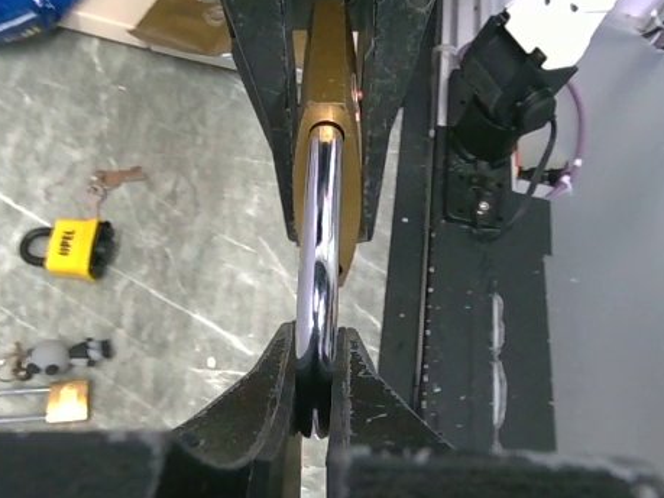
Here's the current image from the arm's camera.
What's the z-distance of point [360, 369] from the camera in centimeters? 11.0 cm.
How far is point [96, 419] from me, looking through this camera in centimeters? 41.4 cm.
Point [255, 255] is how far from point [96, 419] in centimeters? 18.1 cm.
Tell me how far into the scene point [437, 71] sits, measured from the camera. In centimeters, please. 64.5 cm.
